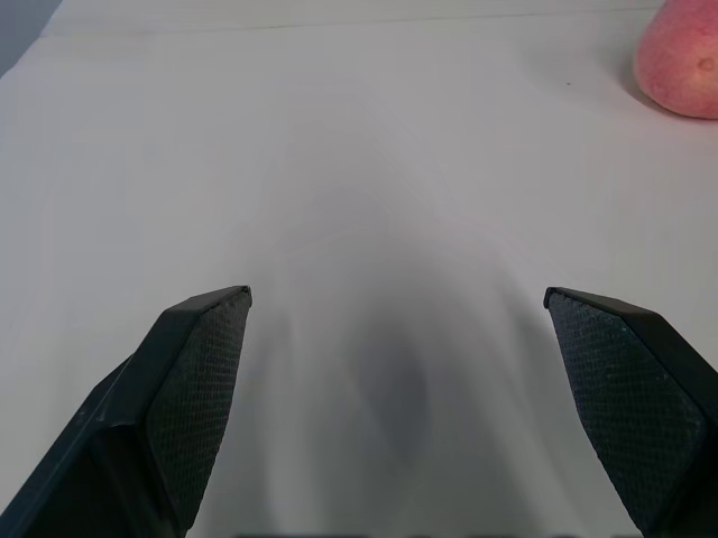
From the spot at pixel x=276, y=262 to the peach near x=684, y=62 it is 19.8 cm.
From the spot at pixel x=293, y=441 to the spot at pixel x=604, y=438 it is 7.0 cm.
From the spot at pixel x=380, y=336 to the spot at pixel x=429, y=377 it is 1.8 cm.
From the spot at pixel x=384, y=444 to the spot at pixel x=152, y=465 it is 6.6 cm.
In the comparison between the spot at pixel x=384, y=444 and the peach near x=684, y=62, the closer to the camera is the spot at pixel x=384, y=444.
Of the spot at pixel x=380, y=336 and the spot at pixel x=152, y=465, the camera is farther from the spot at pixel x=380, y=336.
